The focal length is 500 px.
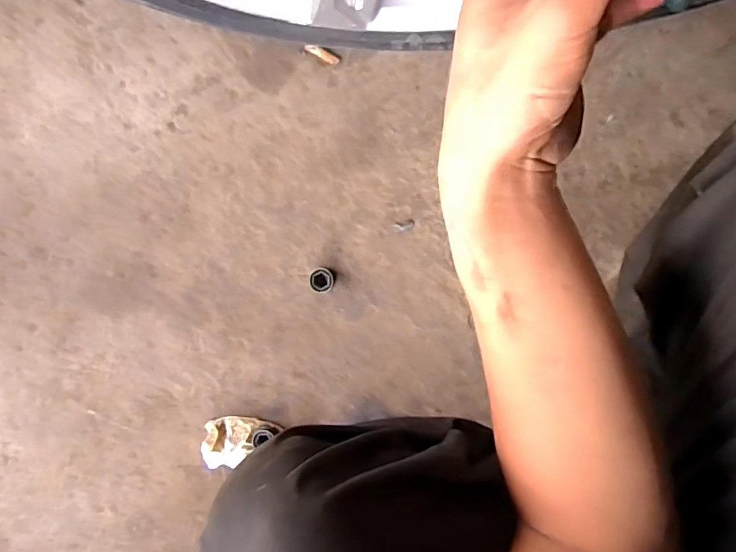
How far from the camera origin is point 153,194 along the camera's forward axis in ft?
2.020

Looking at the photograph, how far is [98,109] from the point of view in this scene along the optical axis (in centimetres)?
60.9

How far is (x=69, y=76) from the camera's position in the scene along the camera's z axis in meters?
0.603

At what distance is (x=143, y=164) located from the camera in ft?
2.002

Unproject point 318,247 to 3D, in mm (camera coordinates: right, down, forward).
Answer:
(-66, -35, 613)

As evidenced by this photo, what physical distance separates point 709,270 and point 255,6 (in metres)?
0.380

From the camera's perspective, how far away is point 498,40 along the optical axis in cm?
19.6

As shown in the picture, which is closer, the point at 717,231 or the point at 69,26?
the point at 717,231

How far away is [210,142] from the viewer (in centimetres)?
61.1

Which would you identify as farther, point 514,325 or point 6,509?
point 6,509

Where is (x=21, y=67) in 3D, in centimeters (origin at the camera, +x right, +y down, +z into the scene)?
(-45.4, -27.3, 60.3)

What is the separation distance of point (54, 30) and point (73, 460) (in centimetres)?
57.6

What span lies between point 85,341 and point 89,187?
21.0 centimetres

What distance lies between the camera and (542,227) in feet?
0.765

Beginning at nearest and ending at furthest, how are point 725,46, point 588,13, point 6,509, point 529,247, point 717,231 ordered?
point 588,13
point 529,247
point 717,231
point 725,46
point 6,509

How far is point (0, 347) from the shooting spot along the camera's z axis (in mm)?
658

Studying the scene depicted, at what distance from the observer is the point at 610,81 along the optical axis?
0.581 metres

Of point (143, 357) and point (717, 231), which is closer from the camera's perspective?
point (717, 231)

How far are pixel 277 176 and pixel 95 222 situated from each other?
25.3 cm

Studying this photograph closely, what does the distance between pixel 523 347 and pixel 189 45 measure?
564 mm

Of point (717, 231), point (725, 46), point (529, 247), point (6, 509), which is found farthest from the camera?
point (6, 509)

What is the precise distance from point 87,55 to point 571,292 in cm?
64.9

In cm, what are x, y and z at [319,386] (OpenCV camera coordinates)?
(-6.6, 13.9, 62.8)
